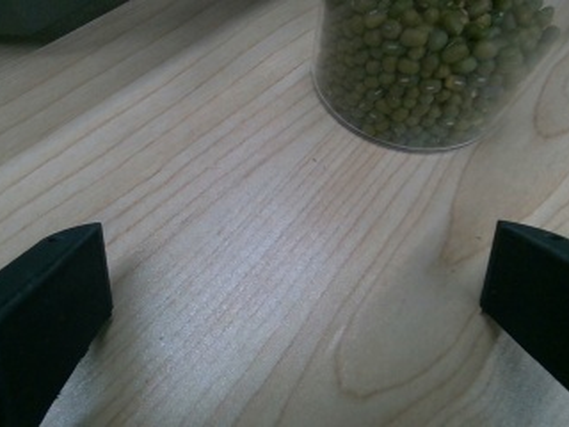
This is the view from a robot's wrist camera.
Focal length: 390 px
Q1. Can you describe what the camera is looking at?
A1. The camera looks down at a light wooden surface with visible grain, with a dark gripper finger on each side. A clear container filled with small green beans stands near the top right, partly cut off by the edge of the photo. Part of a dark object shows in the top left corner.

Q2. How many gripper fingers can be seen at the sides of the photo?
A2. There are two gripper fingers in view.

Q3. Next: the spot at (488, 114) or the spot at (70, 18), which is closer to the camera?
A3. Closer: the spot at (488, 114)

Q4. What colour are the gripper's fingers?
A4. Black or very dark.

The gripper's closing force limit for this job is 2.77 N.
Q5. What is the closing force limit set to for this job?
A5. The closing force limit is 2.77 N.

